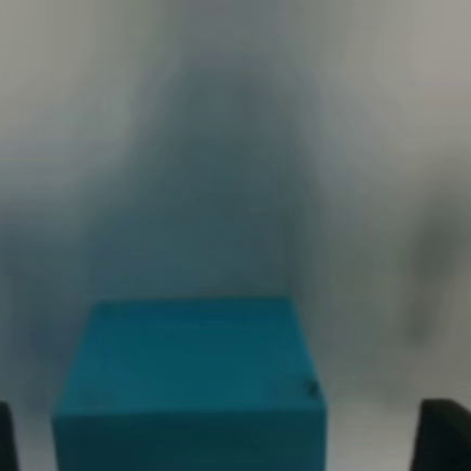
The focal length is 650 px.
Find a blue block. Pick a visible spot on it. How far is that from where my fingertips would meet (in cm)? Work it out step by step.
Where the fingertips would meet: at (223, 422), depth: about 12.4 cm
Blue block: at (191, 415), depth: about 10.0 cm
Ahead = object depth - fingertip depth = 10.0 - 12.4 = -2.4 cm
Right of the fingertips: about -0.6 cm
Down from the fingertips: about -0.7 cm
Distance = sqrt(ahead^2 + right^2 + down^2) = sqrt((-2.4)^2 + (-0.6)^2 + (-0.7)^2) = 2.6 cm
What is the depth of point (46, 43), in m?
0.12
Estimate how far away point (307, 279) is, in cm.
13.4
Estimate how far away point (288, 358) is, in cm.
11.4
